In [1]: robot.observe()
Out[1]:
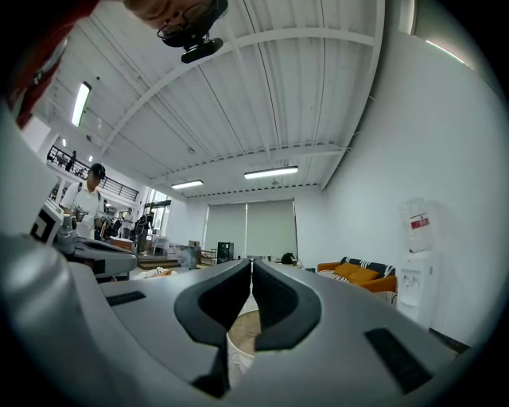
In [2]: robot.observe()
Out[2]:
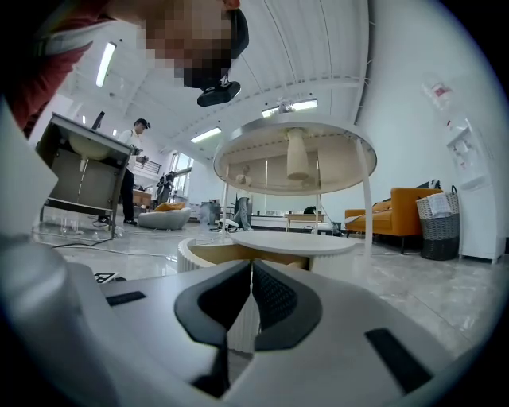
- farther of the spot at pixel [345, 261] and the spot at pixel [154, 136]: The spot at pixel [154, 136].
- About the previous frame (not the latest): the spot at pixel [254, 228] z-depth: 4.0 meters.
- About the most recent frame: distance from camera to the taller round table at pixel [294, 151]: 0.3 meters.
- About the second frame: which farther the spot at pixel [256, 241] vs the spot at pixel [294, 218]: The spot at pixel [294, 218].
